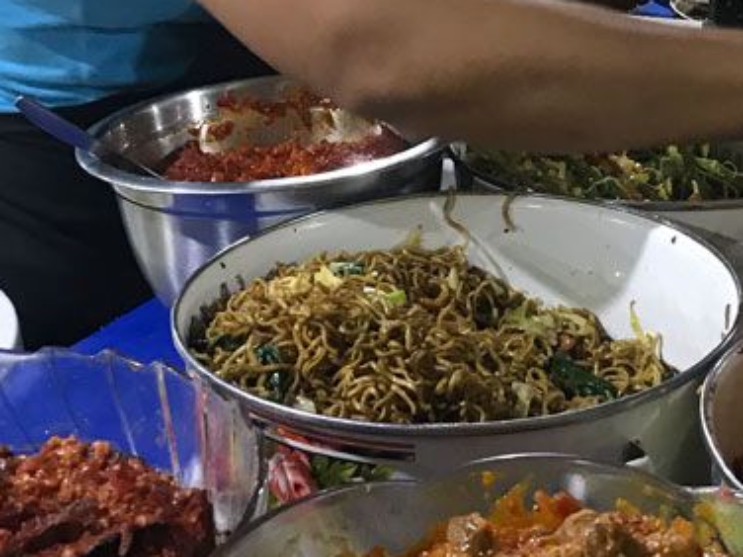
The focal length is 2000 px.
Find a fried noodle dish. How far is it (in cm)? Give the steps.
Position in the image: (415, 344)
Endpoints: (198, 324), (668, 368)
Span in pixels = √((668 - 198)² + (368 - 324)²) = 472 px
Actual span ≈ 26.9 cm
Depth = focal length · actual span / span in pixels = 2000 · 26.9 / 472 = 114.0 cm
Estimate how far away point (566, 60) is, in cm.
111.9
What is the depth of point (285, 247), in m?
1.22
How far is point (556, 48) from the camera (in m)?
1.12
